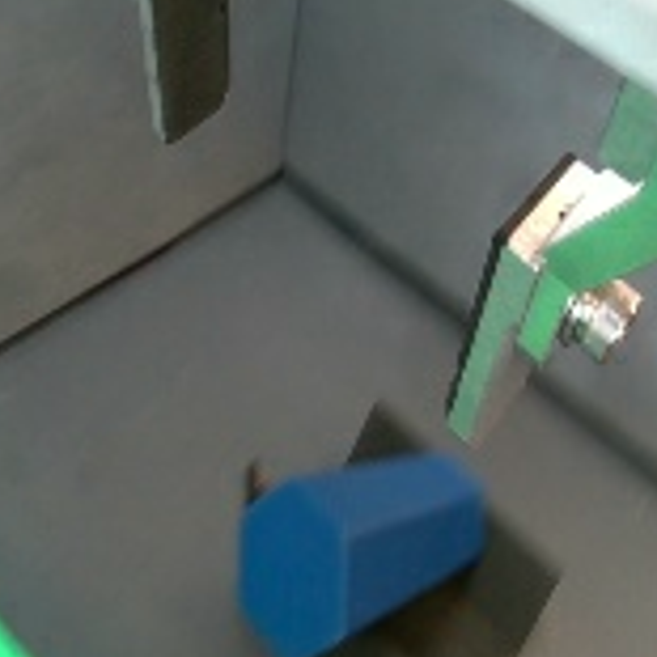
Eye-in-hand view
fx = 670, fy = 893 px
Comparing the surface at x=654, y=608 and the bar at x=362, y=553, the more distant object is the surface at x=654, y=608.
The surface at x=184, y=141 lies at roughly 0.51m from the camera.
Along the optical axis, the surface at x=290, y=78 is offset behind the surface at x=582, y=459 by 0.15m.
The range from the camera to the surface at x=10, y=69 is 0.44m.
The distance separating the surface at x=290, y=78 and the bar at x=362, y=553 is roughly 0.42m.
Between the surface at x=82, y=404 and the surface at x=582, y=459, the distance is 0.32m.
